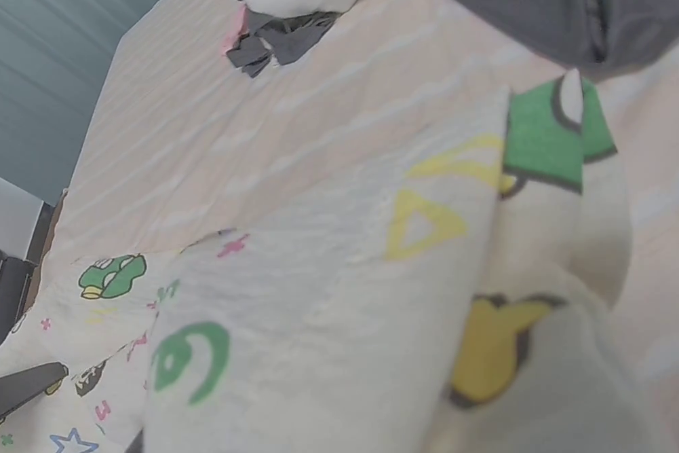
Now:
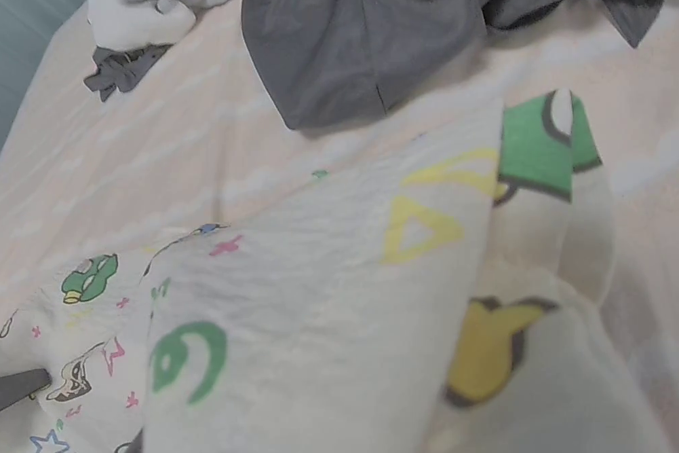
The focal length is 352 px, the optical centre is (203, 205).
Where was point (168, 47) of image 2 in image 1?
[337, 15]
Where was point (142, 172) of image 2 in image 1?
[375, 131]
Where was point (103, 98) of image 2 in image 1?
[251, 73]
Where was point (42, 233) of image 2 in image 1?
[208, 219]
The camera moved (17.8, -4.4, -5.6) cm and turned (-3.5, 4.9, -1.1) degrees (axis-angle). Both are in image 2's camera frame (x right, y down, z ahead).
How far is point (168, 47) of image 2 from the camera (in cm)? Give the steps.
In image 1: (337, 15)
Lens distortion: too large to triangulate
Depth by eye ≈ 43.2 cm
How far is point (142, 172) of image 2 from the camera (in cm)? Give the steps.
In image 1: (375, 131)
Lens distortion: too large to triangulate
Depth by eye ≈ 33.2 cm
